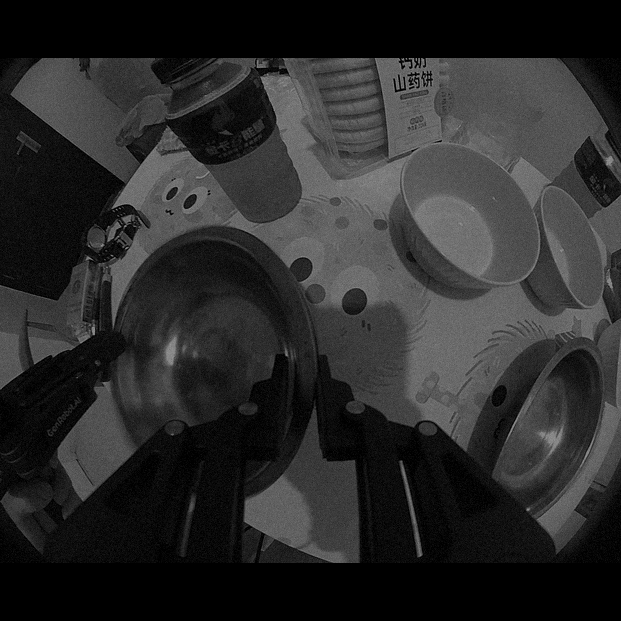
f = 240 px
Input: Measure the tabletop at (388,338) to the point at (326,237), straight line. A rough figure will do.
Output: 10 centimetres.
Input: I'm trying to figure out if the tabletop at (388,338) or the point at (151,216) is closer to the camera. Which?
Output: The tabletop at (388,338).
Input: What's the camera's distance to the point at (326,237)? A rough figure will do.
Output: 20 centimetres.
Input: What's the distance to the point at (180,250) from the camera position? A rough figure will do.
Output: 15 centimetres.
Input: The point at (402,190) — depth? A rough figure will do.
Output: 13 centimetres.
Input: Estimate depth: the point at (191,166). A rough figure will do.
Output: 25 centimetres.
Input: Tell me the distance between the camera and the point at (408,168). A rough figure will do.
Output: 13 centimetres.
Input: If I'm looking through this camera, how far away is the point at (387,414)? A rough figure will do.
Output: 16 centimetres.
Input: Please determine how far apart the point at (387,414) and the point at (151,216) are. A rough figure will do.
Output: 33 centimetres.
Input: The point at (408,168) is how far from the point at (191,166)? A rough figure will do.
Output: 26 centimetres.
